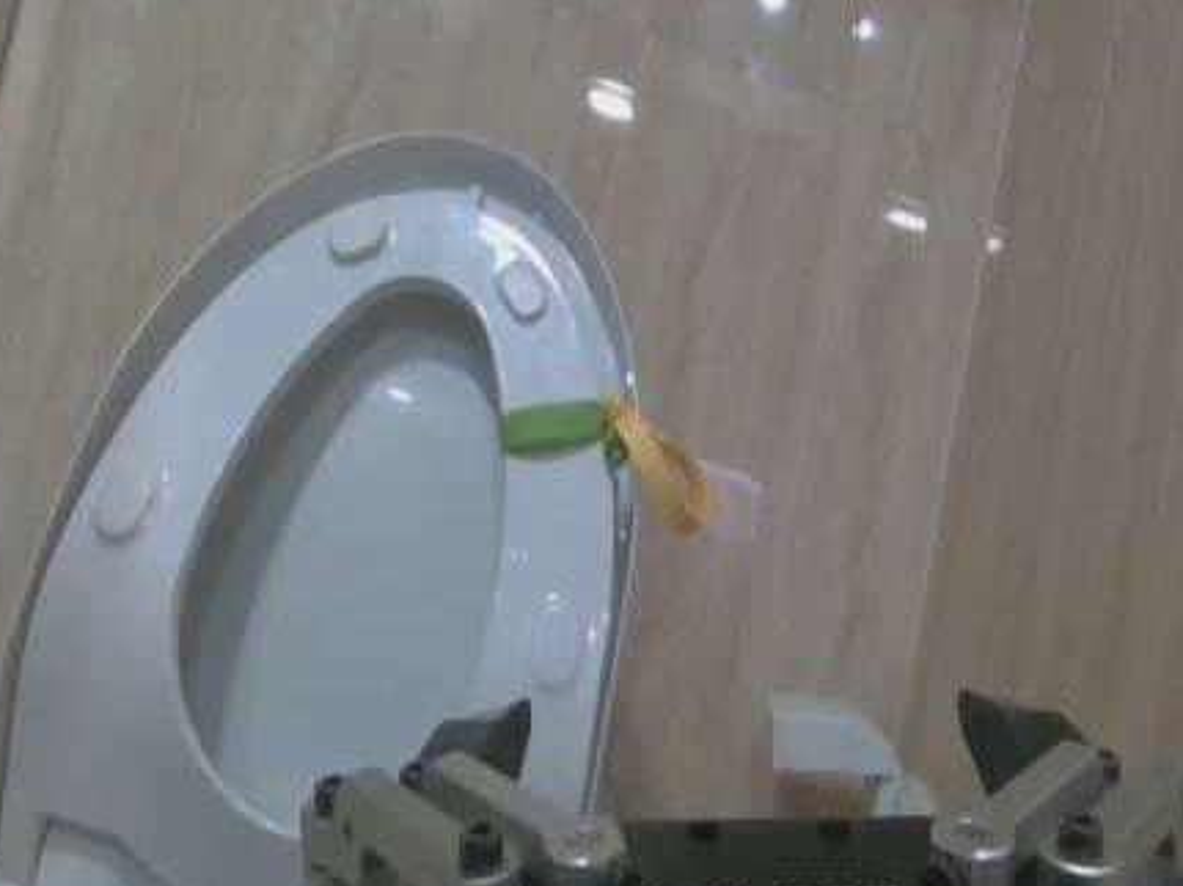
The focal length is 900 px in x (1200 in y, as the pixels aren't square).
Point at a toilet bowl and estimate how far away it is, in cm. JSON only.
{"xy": [301, 568], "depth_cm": 65.3}
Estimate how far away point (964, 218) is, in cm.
99.7
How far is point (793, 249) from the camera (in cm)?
98.5
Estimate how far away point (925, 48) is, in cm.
100.4
